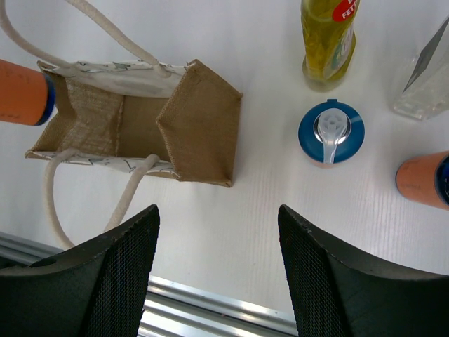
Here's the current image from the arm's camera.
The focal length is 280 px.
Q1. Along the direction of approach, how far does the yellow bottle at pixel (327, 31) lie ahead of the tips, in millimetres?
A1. approximately 165 mm

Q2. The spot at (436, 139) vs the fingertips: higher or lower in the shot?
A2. higher

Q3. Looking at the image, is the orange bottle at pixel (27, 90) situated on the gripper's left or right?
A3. left

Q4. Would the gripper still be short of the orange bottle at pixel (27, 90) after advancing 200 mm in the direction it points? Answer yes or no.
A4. no

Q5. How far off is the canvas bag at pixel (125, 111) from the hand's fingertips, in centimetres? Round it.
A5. approximately 38 cm

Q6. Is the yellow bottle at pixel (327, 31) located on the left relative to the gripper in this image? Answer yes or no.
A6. no

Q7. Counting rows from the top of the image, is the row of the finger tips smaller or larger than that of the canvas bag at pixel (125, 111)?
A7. larger

